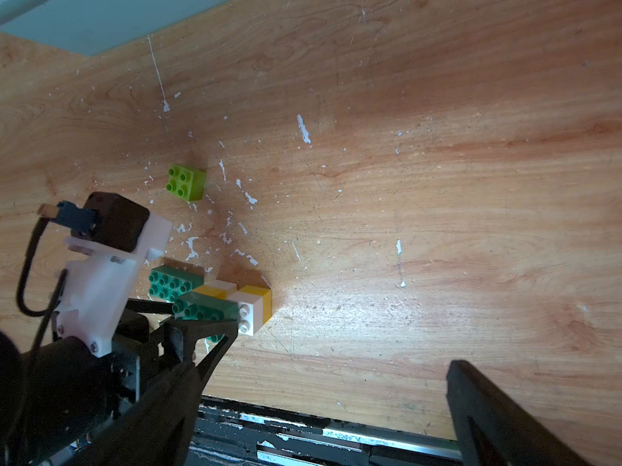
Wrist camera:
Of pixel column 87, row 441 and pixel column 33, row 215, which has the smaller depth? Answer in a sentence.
Pixel column 87, row 441 is closer to the camera.
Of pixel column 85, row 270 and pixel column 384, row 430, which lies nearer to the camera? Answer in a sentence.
The closer one is pixel column 85, row 270.
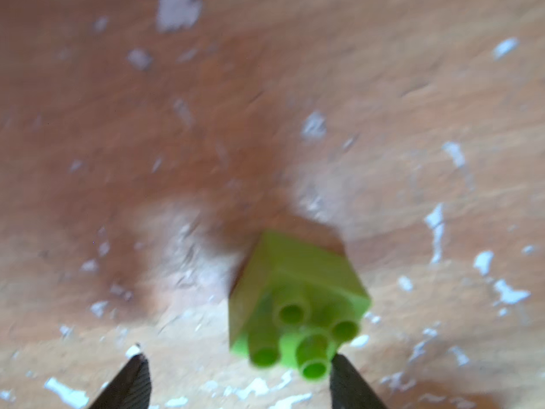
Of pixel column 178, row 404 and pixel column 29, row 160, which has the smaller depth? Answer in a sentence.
Pixel column 29, row 160 is closer to the camera.
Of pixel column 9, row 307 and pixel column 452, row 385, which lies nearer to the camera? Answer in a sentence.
The closer one is pixel column 9, row 307.
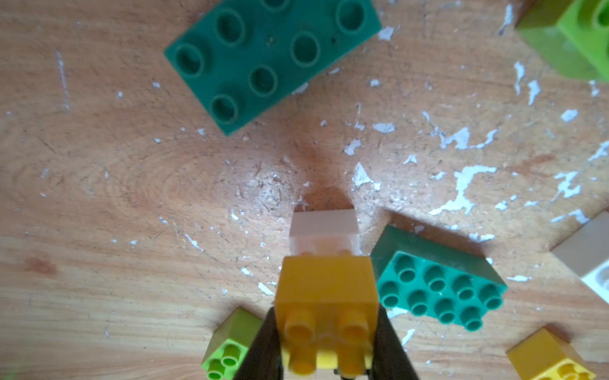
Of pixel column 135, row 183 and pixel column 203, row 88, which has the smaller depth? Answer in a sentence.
Pixel column 203, row 88 is closer to the camera.
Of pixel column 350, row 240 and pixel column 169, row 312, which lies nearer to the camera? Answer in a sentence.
The closer one is pixel column 350, row 240.
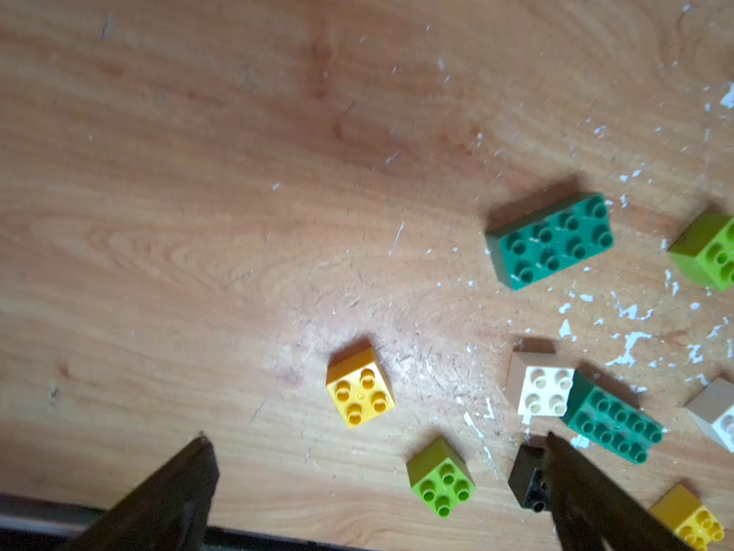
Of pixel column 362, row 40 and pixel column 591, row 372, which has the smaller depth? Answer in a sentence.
Pixel column 362, row 40 is closer to the camera.
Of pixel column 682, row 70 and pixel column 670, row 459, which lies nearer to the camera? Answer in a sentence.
The closer one is pixel column 682, row 70.
